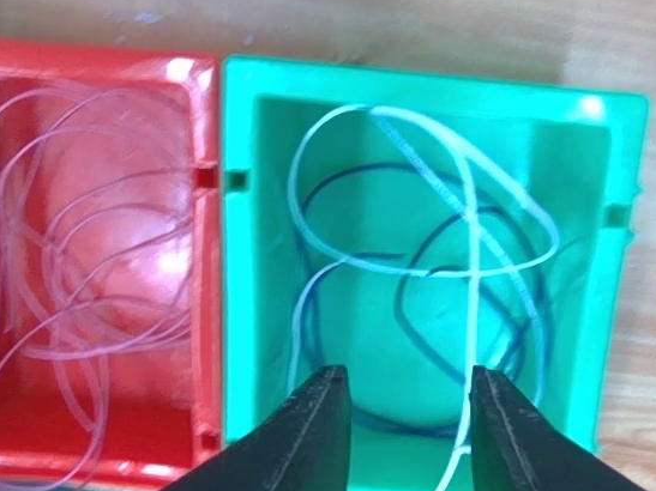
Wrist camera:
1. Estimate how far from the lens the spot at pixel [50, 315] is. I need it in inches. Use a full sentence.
Relative to the camera, the spot at pixel [50, 315] sits at a depth of 13.2 inches.
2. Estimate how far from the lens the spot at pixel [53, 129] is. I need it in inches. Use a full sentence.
Relative to the camera, the spot at pixel [53, 129] sits at a depth of 12.5 inches.
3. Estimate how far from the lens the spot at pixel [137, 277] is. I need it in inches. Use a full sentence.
Relative to the camera, the spot at pixel [137, 277] sits at a depth of 13.0 inches.
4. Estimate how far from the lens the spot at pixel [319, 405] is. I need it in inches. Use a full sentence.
Relative to the camera, the spot at pixel [319, 405] sits at a depth of 4.6 inches.
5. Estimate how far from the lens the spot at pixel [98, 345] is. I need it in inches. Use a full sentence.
Relative to the camera, the spot at pixel [98, 345] sits at a depth of 13.3 inches.
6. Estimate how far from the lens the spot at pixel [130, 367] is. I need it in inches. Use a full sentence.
Relative to the camera, the spot at pixel [130, 367] sits at a depth of 13.4 inches.
